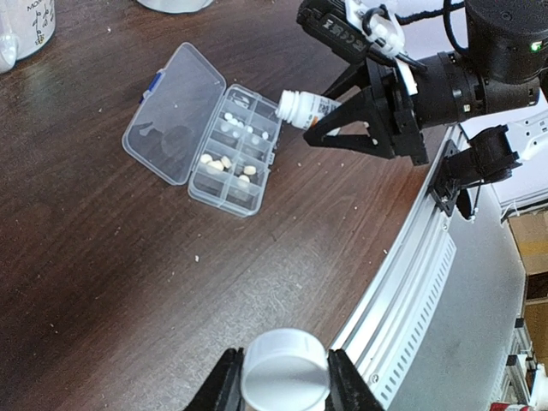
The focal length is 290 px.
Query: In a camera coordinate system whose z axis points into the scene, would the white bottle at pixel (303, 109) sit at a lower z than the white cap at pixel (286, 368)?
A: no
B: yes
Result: A
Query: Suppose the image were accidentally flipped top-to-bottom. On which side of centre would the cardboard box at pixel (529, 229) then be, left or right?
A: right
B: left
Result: A
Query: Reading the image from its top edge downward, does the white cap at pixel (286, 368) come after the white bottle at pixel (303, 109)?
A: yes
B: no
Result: A
